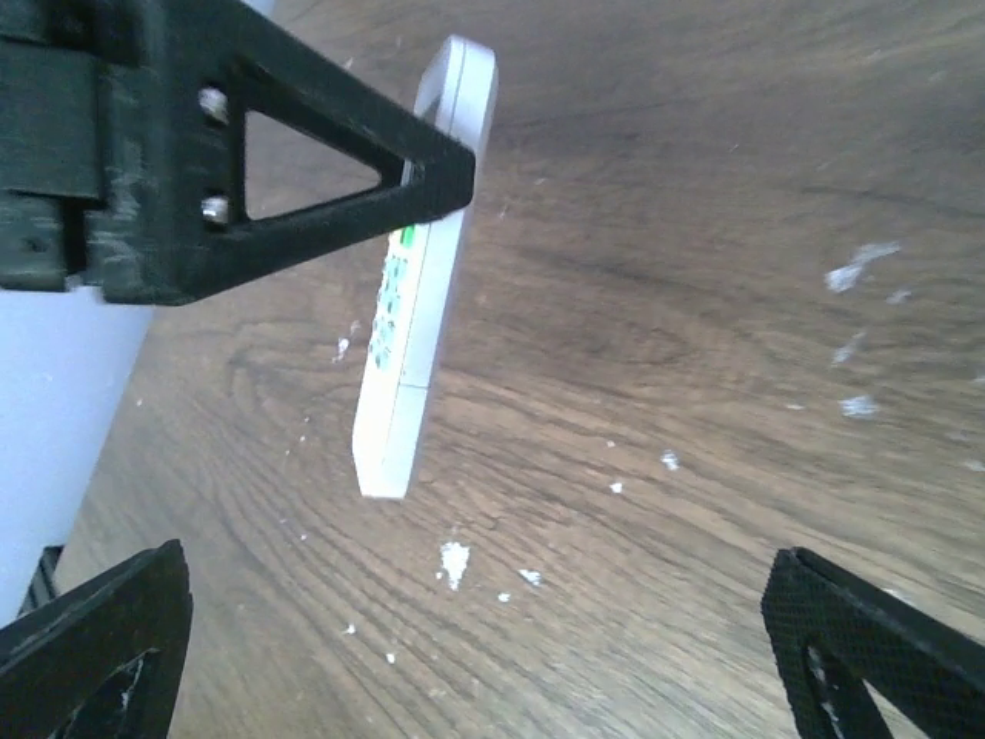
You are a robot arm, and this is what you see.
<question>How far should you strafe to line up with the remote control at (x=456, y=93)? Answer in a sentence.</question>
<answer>The left-right offset of the remote control at (x=456, y=93) with respect to the end effector is 0.012 m left.</answer>
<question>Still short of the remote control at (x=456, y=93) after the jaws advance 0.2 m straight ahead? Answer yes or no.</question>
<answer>No.</answer>
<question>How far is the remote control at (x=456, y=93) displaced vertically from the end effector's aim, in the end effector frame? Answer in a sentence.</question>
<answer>To bring the jaws onto the remote control at (x=456, y=93) vertically in the wrist view, the gripper should travel 0.071 m up.</answer>
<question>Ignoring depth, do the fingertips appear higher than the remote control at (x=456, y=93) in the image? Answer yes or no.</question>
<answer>No.</answer>
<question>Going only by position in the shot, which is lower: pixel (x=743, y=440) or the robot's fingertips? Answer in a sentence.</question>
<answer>The robot's fingertips are lower in the shot.</answer>
